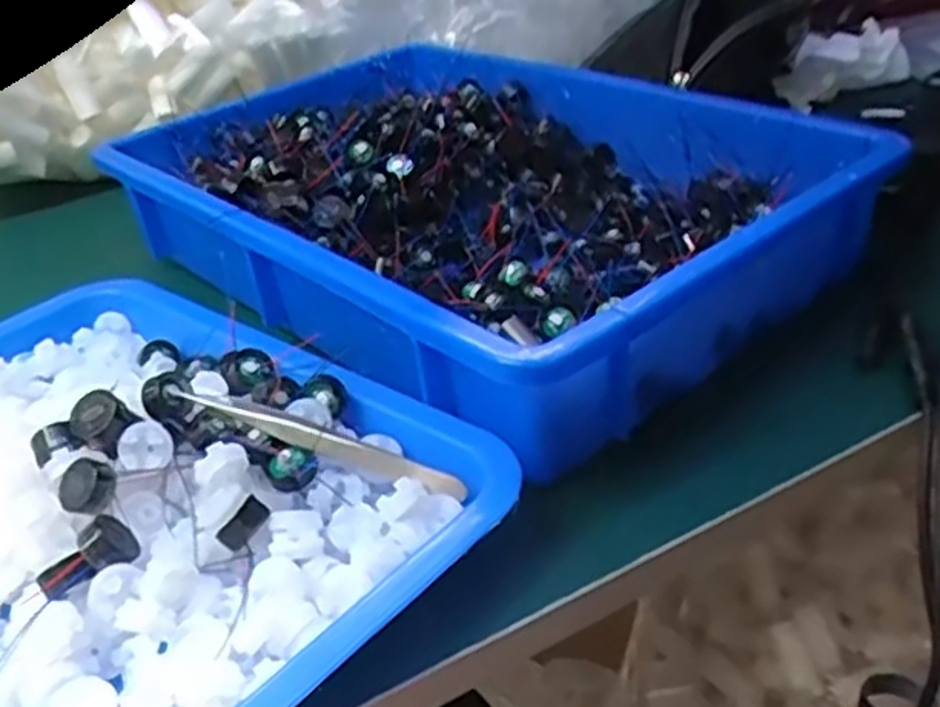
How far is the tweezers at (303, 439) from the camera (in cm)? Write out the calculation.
Edges: (171, 387), (468, 496)
Real span across the line of sight ≈ 13.0 cm
Span in the image = √((468 - 171)² + (496 - 387)²) = 316 px
Focal length ≈ 920 px
Depth = focal length × real span / span in the image = 920 × 13.0 / 316 = 37.8 cm
